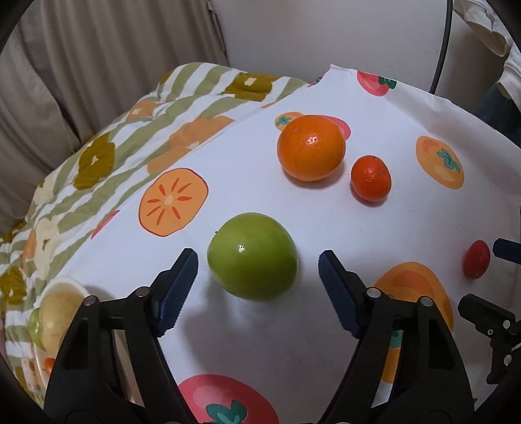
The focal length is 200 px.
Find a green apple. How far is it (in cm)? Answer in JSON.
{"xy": [252, 256], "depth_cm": 9.6}
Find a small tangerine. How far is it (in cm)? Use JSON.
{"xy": [370, 178], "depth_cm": 13.8}
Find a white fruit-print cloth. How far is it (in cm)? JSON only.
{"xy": [293, 209], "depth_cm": 16.5}
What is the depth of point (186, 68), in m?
0.760
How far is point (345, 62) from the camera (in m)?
0.614
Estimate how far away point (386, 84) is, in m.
0.229
